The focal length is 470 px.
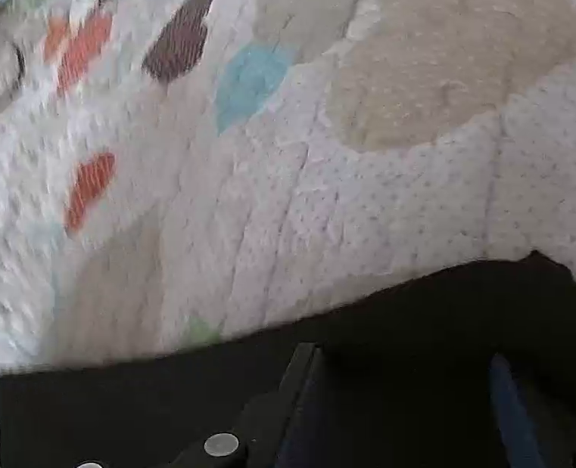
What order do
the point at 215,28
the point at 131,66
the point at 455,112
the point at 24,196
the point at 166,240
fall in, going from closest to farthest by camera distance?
the point at 455,112
the point at 166,240
the point at 215,28
the point at 131,66
the point at 24,196

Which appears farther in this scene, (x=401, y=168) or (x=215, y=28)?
(x=215, y=28)

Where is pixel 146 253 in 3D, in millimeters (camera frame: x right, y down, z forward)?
(-77, 10, 245)

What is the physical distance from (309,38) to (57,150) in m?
0.254

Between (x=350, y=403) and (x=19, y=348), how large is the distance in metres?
0.286

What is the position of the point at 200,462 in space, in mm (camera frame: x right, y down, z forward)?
(-18, 40, 76)

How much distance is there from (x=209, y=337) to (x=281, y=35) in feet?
0.513

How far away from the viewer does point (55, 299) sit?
0.292m

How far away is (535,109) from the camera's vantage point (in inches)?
5.33

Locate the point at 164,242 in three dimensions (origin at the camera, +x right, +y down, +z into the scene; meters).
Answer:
(-0.065, 0.004, 0.238)

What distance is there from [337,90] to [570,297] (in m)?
0.131

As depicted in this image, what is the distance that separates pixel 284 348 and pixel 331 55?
0.133 metres

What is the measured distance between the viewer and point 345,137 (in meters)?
0.183

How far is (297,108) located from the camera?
0.680 ft

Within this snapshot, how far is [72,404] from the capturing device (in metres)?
0.218

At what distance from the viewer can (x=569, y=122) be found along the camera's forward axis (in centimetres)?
12.7

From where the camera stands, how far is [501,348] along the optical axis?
11.0 centimetres

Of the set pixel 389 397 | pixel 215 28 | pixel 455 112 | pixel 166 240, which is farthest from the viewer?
pixel 215 28

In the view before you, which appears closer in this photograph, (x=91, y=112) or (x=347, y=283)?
(x=347, y=283)

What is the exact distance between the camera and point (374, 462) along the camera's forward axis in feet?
0.405

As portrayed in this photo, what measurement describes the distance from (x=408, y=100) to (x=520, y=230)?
0.070 meters

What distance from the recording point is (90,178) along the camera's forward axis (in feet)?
1.020
